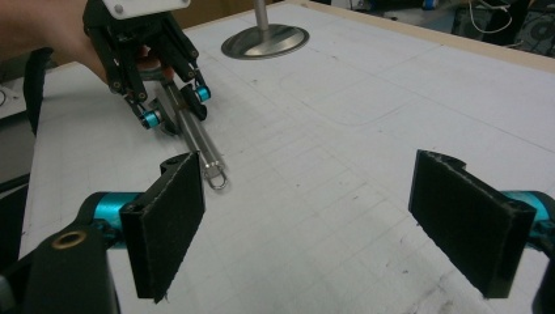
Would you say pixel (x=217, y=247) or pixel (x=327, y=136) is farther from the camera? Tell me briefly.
It's pixel (x=327, y=136).
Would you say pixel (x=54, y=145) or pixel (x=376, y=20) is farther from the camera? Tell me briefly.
It's pixel (x=376, y=20).
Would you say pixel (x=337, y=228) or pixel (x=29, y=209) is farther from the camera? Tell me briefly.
It's pixel (x=29, y=209).
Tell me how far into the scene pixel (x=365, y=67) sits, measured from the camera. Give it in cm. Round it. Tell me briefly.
Close to 36 centimetres.
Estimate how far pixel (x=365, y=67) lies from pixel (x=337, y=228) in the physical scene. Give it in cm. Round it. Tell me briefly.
approx 25 centimetres
